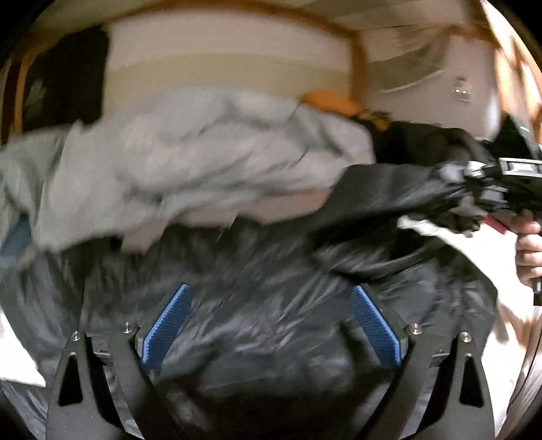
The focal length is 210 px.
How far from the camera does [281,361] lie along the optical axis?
14.6cm

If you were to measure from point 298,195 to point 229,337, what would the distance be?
419 millimetres

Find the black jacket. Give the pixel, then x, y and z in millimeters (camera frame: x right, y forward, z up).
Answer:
(257, 305), at (-12, 206, -82)

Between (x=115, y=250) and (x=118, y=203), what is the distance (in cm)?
15.8

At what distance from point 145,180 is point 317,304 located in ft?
1.337

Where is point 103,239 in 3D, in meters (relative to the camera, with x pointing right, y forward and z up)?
(-0.258, 0.247, -0.021)

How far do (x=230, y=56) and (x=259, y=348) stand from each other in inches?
43.57

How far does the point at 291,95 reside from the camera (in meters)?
0.971

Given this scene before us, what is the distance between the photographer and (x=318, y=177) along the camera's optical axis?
535 millimetres

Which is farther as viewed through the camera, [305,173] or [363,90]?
[363,90]

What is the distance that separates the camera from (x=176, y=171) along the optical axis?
1.328 ft

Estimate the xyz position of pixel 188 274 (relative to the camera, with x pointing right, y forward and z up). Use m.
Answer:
(-0.099, 0.239, -0.060)

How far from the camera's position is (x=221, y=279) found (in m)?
0.239

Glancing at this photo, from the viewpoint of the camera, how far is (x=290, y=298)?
8.46 inches

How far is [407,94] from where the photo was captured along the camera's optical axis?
790 millimetres

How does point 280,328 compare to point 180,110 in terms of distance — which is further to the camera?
point 180,110

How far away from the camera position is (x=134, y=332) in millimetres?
64
